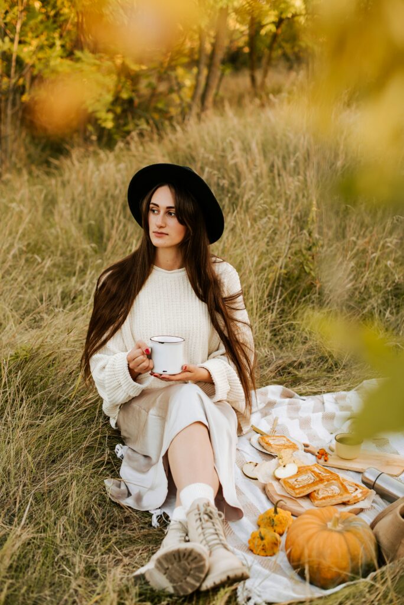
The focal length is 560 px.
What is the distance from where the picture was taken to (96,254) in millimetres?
4812

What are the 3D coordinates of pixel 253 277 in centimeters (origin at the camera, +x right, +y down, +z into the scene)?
(36, -18, 399)

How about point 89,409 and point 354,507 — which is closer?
point 354,507

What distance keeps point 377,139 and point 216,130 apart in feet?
18.2

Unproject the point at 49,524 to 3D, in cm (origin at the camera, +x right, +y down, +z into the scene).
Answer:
(-63, 92, 232)

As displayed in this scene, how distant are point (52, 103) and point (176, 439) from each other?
5986mm

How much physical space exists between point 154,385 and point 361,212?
2.04 m

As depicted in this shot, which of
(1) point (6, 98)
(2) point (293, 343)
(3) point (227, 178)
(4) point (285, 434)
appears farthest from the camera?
(1) point (6, 98)

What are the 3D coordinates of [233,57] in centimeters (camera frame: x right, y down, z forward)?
(51, -403, 927)

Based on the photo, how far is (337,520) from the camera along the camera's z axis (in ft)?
6.80

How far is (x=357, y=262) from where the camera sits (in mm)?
4203

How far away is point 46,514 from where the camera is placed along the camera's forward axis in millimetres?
2371

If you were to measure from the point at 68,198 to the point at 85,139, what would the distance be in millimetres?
2549

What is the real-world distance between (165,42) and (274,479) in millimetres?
6208

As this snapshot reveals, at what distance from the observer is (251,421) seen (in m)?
3.32

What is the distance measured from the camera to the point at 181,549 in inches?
73.9

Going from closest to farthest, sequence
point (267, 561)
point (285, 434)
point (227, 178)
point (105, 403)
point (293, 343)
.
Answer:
point (267, 561), point (105, 403), point (285, 434), point (293, 343), point (227, 178)

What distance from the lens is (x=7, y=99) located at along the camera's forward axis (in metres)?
6.93

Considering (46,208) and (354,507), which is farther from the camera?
(46,208)

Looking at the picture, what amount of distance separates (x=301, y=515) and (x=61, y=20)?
19.4ft

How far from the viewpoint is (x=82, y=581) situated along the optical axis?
2.06 m

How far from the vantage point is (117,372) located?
256 cm

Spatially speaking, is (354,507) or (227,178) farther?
(227,178)
